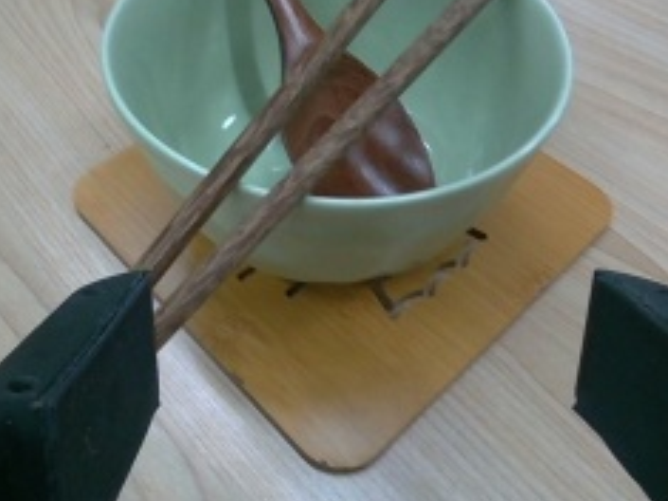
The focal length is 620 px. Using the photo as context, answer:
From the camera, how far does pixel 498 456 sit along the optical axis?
0.17 meters

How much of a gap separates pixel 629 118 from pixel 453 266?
0.11 metres

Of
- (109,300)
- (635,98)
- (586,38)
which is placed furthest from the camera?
(586,38)

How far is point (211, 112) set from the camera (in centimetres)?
21.0

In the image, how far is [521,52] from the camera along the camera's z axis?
0.18 metres

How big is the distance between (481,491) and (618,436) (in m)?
0.08

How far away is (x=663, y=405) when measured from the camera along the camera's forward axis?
81mm

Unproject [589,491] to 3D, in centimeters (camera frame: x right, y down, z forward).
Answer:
(6.7, 6.3, 16.2)

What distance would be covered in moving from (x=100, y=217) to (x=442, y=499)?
0.14 metres

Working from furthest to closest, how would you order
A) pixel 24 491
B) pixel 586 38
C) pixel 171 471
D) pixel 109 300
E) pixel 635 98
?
pixel 586 38 → pixel 635 98 → pixel 171 471 → pixel 109 300 → pixel 24 491

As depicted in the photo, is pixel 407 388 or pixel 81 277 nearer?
pixel 407 388

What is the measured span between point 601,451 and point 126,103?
0.15 m

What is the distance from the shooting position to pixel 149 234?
202 millimetres

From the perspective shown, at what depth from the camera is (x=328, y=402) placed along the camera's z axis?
0.559 feet

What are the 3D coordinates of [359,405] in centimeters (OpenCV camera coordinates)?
(0.7, 4.3, 17.0)

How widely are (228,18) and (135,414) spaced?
0.507 ft

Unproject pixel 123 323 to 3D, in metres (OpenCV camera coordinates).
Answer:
(-0.028, 0.010, 0.081)

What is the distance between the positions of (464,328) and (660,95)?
14.7cm

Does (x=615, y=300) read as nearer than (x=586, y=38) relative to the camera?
Yes

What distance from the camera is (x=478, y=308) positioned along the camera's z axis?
19.0 centimetres

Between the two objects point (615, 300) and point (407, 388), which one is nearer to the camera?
point (615, 300)

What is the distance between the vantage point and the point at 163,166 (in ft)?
0.46

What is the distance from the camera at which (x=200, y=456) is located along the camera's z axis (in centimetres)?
16.4
